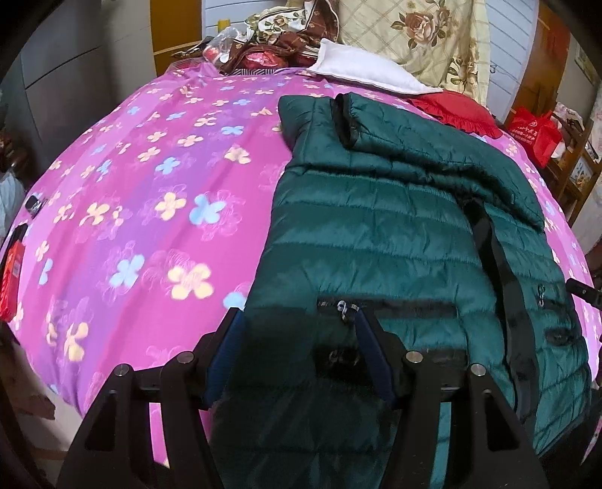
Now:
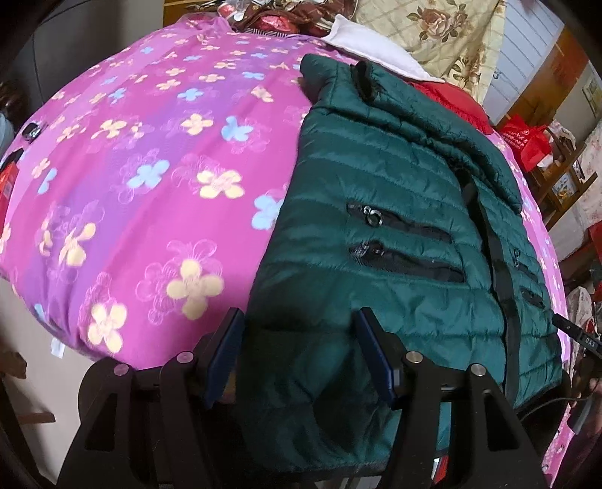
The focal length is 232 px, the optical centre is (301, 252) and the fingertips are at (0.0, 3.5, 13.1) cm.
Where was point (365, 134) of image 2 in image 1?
[347, 192]
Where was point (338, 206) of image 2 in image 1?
[306, 307]
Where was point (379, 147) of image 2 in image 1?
[364, 205]
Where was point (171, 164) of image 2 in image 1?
[146, 259]
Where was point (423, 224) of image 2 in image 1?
[418, 302]
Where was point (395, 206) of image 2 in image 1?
[382, 287]
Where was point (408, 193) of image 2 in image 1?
[402, 262]
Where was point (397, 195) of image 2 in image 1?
[386, 269]
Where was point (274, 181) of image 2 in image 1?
[245, 273]
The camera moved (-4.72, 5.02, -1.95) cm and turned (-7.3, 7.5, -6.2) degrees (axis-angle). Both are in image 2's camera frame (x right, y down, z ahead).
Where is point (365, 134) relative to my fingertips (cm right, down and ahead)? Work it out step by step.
Match in image 1: (347, 192)
Lens distortion: too large to triangulate
Depth by eye: about 22.6 cm
Right of the camera: about 7.1 cm
Down from the camera: about -13.1 cm
Offset = (right, down, depth) - fingertips = (7.1, -13.1, 22.6) - (0.0, 3.5, 13.1) = (7.1, -16.6, 9.5) cm
Would closing now pinch that exact spot? no
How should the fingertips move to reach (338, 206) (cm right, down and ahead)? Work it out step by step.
Match in image 1: (306, 307)
Lens distortion: small
Without the rotation = (306, 307) rotated by (7.3, -7.5, 6.2) degrees = (271, 275)
Shift in y = 275 - 206 = 69 px
Pixels from centre = 275 - 252 = 23 px
Depth = (focal length * move down - pixels from centre * move ahead) / shift = (232 * 5.02 - 23 * (-1.95)) / 69 = (1164.64 - (-44.85)) / 69 = 1209.49 / 69 = 17.5 cm
Right of the camera = (x - centre x) * depth / focal length = (338 - 301) * 17.5 / 232 = 2.8 cm
Down from the camera = (y - centre y) * depth / focal length = (206 - 252) * 17.5 / 232 = -3.5 cm
Offset = (right, down, depth) - fingertips = (2.8, -3.5, 17.5) - (0.0, 3.5, 13.1) = (2.8, -7.0, 4.4) cm
Would closing now pinch that exact spot? no
